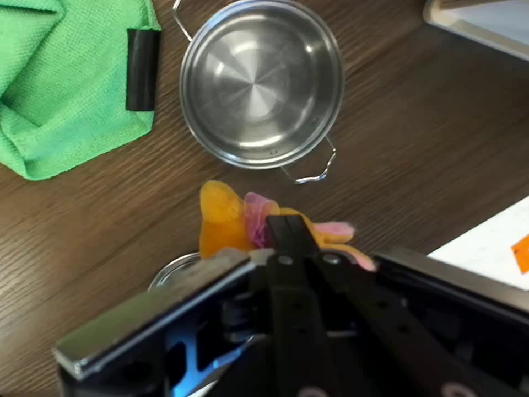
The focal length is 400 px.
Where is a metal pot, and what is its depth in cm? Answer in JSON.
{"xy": [262, 73], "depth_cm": 25.5}
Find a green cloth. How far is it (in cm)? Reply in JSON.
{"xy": [12, 64], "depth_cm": 22.5}
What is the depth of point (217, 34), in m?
0.243
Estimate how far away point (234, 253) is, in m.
0.128
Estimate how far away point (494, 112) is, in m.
0.280
